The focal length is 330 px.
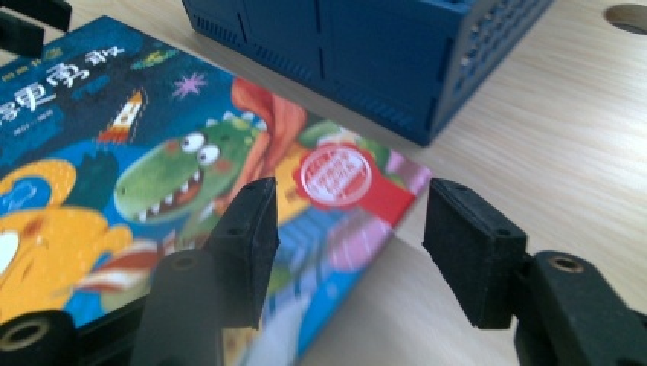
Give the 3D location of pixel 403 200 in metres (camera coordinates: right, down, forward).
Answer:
(0.033, 0.007, 0.134)

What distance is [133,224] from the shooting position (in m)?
0.140

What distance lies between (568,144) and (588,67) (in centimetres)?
8.7

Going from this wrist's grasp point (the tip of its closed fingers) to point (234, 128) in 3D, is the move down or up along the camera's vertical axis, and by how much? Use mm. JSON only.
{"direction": "up", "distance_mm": 36}

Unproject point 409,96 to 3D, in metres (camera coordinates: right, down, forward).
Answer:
(0.051, -0.050, 0.191)

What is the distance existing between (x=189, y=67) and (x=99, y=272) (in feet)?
0.428

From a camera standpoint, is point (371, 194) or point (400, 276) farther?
point (400, 276)

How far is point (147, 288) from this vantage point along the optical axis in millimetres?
103

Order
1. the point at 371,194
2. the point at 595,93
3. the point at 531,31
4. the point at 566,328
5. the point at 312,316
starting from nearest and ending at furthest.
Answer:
the point at 566,328 < the point at 312,316 < the point at 371,194 < the point at 595,93 < the point at 531,31

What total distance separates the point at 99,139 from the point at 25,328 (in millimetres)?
148

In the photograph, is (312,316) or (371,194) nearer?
(312,316)

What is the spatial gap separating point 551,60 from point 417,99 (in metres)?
0.147

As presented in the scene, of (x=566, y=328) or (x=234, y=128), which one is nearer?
(x=566, y=328)

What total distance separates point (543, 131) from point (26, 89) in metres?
0.335

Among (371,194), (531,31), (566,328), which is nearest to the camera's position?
(566,328)

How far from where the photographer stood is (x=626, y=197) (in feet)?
0.596

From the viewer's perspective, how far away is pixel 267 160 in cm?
15.4

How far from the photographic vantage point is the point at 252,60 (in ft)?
0.916

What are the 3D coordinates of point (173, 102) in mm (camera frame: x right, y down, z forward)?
(-84, -45, 186)

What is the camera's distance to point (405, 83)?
0.187 m

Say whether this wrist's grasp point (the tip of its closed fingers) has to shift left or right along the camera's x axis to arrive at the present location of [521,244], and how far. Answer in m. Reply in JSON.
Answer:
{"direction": "right", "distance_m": 0.033}

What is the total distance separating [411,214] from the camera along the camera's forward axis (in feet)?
0.608

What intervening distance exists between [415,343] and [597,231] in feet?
0.377

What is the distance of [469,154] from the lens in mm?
206

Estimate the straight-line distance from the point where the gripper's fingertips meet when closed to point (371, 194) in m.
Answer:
0.028

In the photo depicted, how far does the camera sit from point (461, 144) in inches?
8.33

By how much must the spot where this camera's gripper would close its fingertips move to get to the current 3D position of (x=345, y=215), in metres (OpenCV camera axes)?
(0.000, 0.005, 0.020)
